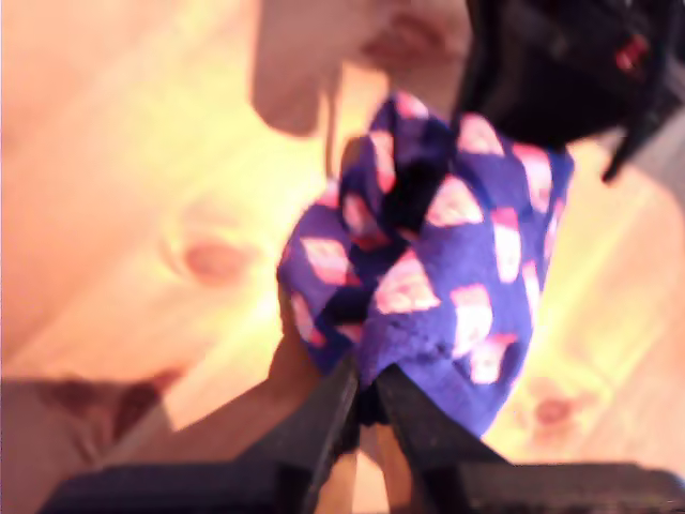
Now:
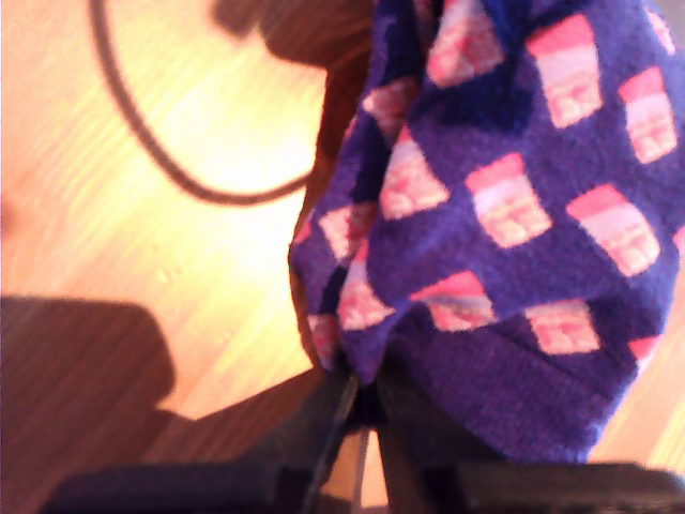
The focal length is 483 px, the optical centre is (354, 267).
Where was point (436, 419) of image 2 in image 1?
on the gripper
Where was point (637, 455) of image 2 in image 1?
hidden
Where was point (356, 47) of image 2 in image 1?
hidden
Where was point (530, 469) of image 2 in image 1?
on the gripper
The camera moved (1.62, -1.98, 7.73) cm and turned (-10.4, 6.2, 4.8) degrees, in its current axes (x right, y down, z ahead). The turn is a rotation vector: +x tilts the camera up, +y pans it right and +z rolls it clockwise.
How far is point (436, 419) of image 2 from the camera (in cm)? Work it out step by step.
In image 1: it moves with the camera, so can't triangulate
Depth: about 9.4 cm
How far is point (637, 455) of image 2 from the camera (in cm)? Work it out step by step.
In image 1: hidden, so can't triangulate
Depth: about 15.9 cm
